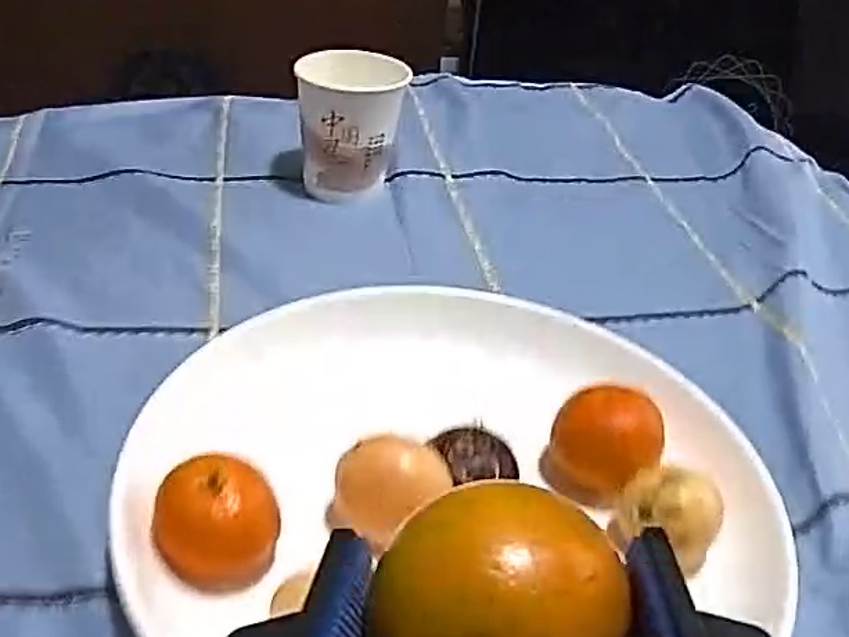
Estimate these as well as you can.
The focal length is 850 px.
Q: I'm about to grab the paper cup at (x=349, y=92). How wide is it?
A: That'd be about 5.8 centimetres.
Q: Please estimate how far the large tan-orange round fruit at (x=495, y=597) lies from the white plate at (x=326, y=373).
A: About 28.3 centimetres apart.
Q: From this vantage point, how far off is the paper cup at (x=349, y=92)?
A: The camera is 48.3 centimetres from the paper cup at (x=349, y=92).
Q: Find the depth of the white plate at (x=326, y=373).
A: Close to 37.6 centimetres.
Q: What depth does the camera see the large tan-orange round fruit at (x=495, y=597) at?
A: 10.5 centimetres from the camera.
